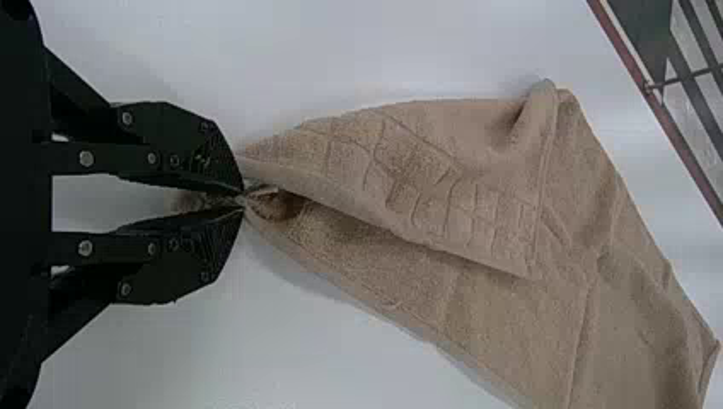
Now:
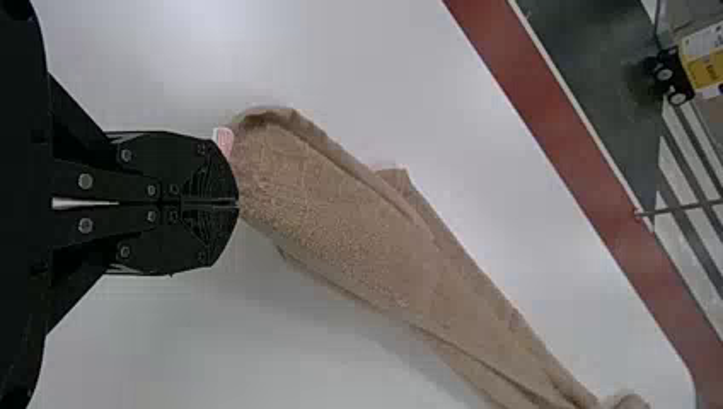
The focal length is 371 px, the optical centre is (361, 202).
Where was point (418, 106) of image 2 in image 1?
[521, 33]
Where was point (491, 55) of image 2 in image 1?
out of view
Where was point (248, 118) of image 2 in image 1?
moved
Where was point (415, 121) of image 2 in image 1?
[521, 51]
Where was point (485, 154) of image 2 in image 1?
[577, 71]
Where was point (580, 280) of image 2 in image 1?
[656, 180]
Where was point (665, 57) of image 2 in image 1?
out of view
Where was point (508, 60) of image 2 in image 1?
out of view
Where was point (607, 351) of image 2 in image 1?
[677, 241]
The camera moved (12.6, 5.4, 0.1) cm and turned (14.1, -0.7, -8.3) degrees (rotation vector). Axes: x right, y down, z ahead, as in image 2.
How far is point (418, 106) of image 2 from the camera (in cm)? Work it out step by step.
Match in image 1: (521, 33)
Lens distortion: small
Corrected for the turn = (521, 33) rotated by (-14.1, 0.7, 8.3) degrees = (530, 156)
Parallax in x = 530 - 418 = 112 px
Pixels from centre = 530 - 361 = 169 px
Depth = (focal length * move right - pixels from centre * move ahead) / parallax = (371 * 12.6 - 169 * 0.1) / 112 = (4674.6 - 16.9) / 112 = 4657.7 / 112 = 41.6 cm
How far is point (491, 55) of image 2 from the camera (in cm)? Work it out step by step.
Match in image 1: out of view, so can't triangulate
Estimated depth: about 220.3 cm
